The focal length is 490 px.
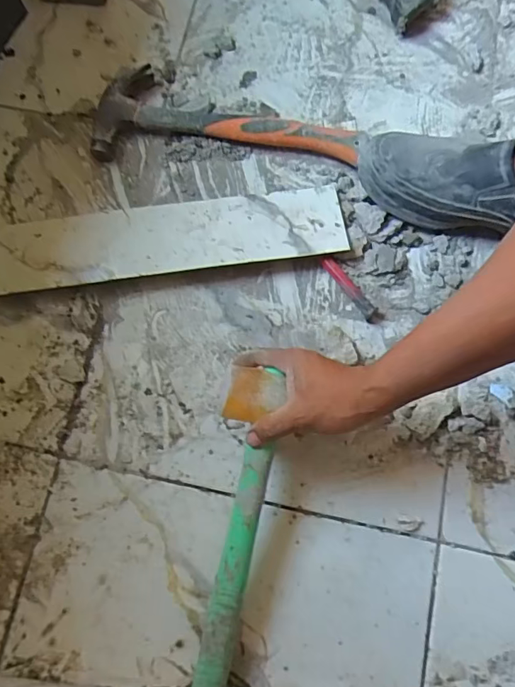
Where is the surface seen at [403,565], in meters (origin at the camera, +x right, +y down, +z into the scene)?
(0.147, 0.223, 0.496)

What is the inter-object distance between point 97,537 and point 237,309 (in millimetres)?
283

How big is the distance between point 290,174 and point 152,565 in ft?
1.537

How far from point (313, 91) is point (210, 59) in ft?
0.476

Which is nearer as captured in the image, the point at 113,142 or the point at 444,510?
the point at 444,510

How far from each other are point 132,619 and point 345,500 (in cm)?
24.2

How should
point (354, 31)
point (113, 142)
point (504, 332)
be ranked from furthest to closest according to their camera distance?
1. point (354, 31)
2. point (113, 142)
3. point (504, 332)

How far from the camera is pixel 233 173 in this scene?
1.964 feet

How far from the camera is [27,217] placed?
58.9 centimetres

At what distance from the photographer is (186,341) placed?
547 millimetres

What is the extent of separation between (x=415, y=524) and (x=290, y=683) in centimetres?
19.4

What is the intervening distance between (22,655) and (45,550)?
0.316 ft

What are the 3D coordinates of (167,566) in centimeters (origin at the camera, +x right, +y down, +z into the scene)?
(-9.1, 22.5, 49.3)

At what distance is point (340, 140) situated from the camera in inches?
22.80

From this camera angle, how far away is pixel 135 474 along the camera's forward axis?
20.25 inches

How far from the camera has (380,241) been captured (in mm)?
568

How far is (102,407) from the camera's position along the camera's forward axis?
53.2cm

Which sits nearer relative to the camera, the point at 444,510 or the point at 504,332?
the point at 504,332

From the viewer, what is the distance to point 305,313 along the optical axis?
557 millimetres

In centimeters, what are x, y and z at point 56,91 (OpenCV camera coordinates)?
(-26.6, -33.4, 64.1)

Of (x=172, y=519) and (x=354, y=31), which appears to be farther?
(x=354, y=31)

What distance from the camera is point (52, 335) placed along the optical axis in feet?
1.808

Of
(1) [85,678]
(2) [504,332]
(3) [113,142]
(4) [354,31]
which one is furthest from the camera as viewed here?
(4) [354,31]
